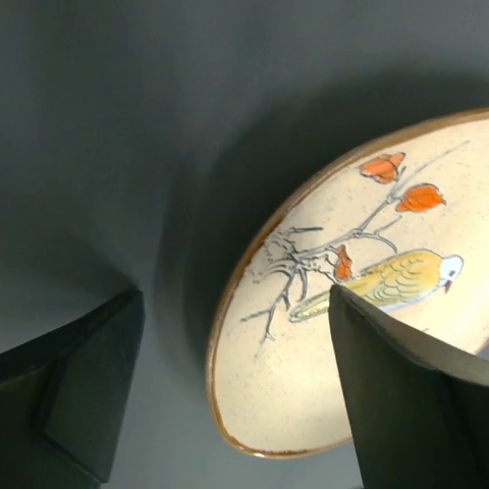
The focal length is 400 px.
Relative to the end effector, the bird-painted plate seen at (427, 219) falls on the right.
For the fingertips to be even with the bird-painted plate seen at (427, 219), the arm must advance 0.043m.
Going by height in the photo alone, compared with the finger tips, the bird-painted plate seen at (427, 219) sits higher.
